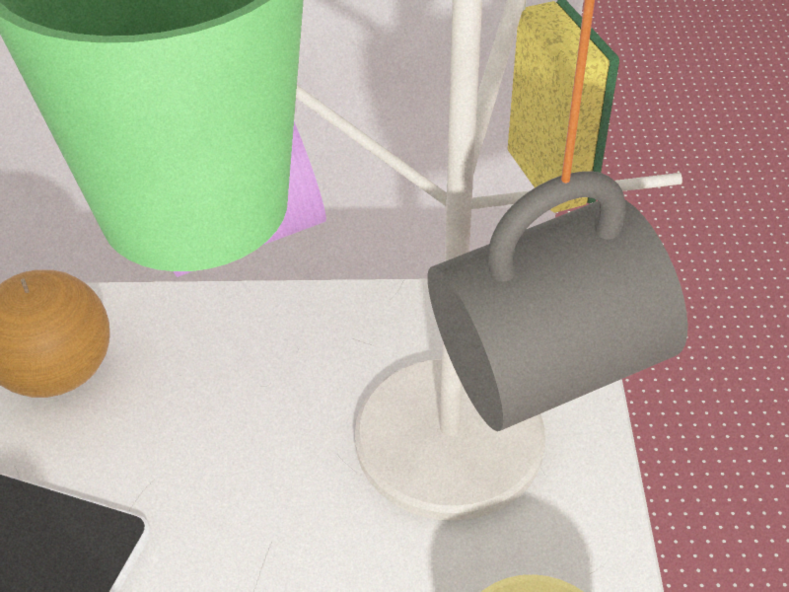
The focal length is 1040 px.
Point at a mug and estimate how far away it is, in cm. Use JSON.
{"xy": [558, 302], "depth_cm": 40.3}
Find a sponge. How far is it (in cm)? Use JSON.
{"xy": [552, 96], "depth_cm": 61.5}
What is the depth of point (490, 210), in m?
1.035
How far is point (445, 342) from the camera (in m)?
0.466
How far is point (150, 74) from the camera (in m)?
0.250
